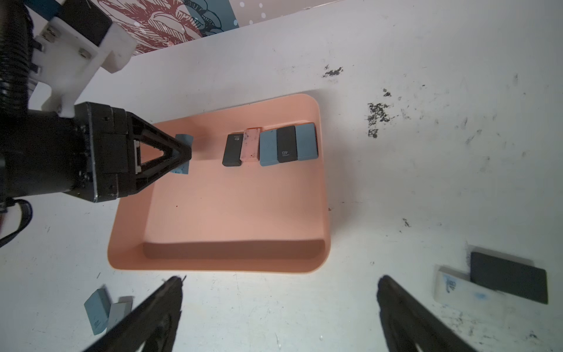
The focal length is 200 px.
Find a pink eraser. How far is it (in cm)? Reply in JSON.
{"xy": [251, 140], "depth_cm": 27.4}
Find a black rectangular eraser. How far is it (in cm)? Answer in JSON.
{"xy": [286, 132], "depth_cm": 26.2}
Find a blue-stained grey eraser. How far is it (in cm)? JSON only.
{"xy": [308, 152], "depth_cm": 24.5}
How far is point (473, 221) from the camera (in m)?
0.19
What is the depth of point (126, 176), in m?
0.16
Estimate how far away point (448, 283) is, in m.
0.17
